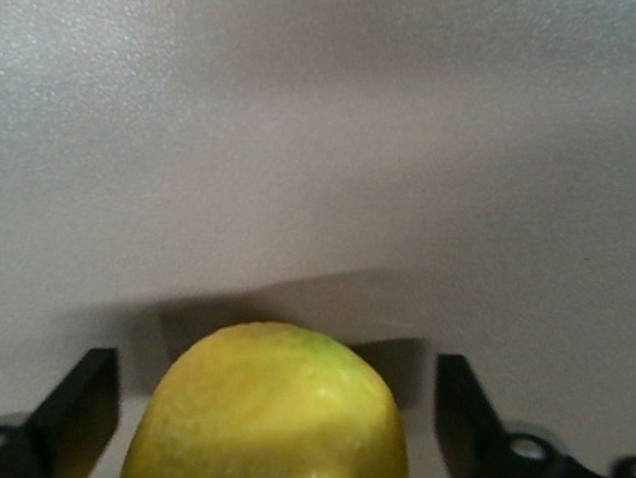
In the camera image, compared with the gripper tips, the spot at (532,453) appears lower.
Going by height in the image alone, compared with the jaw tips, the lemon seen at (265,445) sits lower.
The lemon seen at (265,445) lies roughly 6cm from the fingertips.
